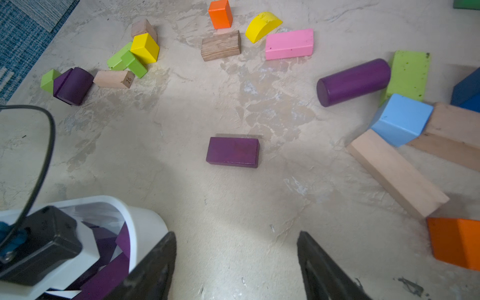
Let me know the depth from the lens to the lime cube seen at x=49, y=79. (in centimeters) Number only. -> 31.7
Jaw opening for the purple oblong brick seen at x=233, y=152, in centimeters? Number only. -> 3.1
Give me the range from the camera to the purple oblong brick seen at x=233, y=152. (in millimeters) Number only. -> 192
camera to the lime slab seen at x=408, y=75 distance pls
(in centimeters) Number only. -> 16.9
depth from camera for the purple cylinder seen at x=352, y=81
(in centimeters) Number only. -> 17.0
